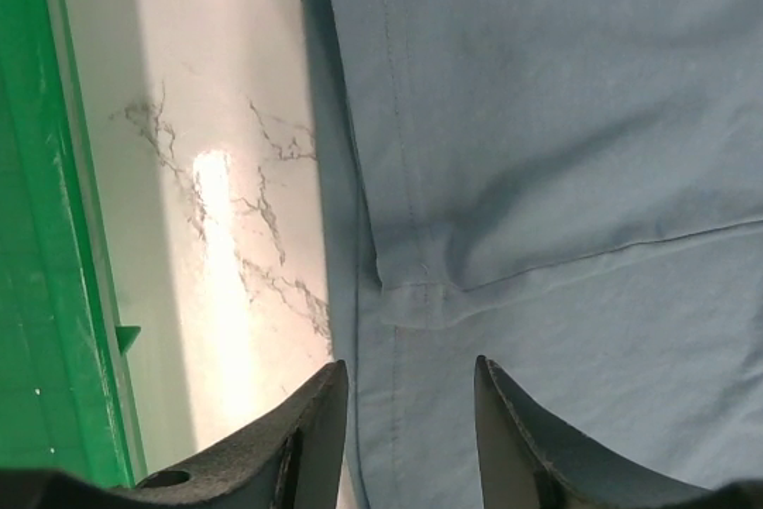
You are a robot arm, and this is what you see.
If only the left half of the picture were kept, would the part of the green plastic tray located at [44, 399] be cropped out?
A) no
B) yes
A
Would shoving the green plastic tray located at [44, 399] rightward bring it closer to the middle of the picture?
A) yes
B) no
A
